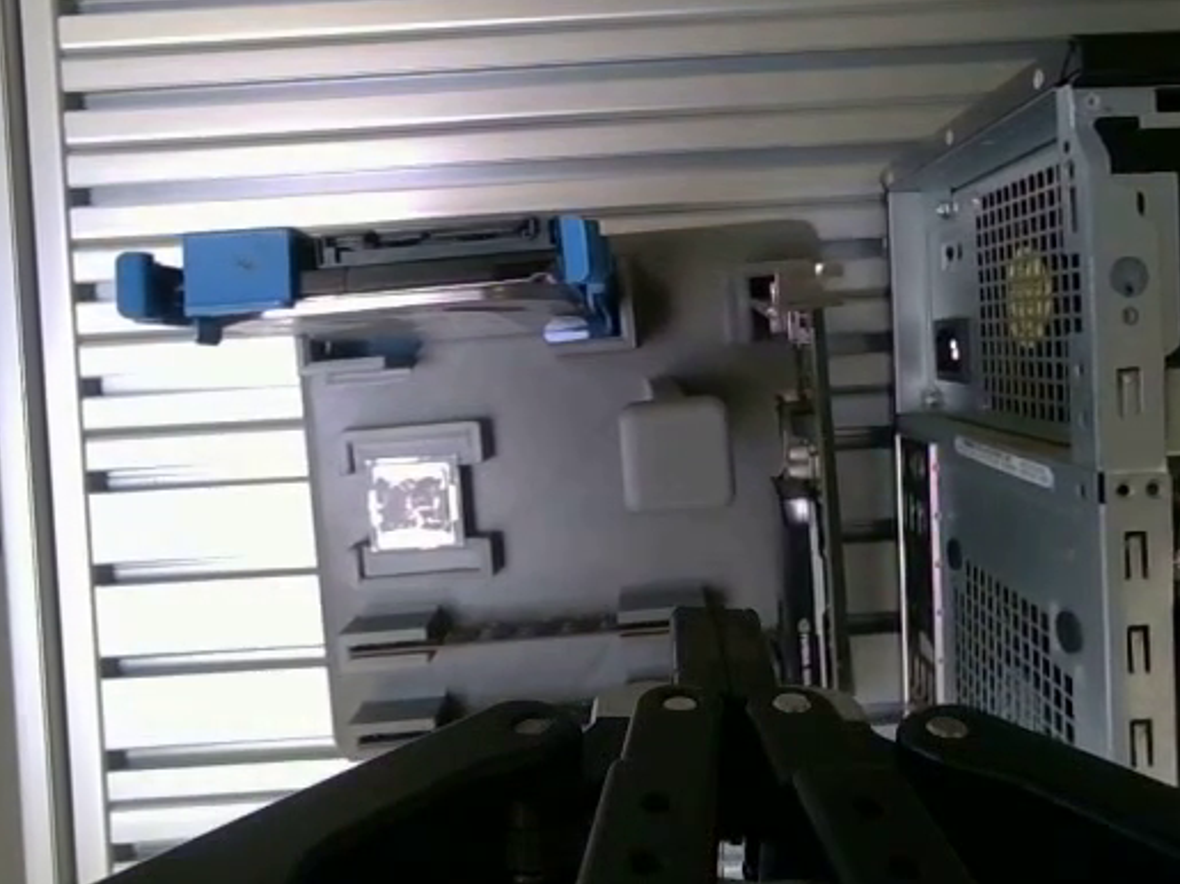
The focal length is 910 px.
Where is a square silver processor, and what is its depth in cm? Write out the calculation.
Pixel: (413, 498)
Endpoints: (367, 505), (461, 501)
Span in pixels = sqrt((461 - 367)^2 + (505 - 501)^2) = 94 px
Real span ≈ 3.7 cm
Distance = focal length * real span / span in pixels = 910 * 3.7 / 94 = 35.8 cm
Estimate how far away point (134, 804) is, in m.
0.380
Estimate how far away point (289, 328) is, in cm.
26.4
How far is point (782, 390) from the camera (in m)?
0.339
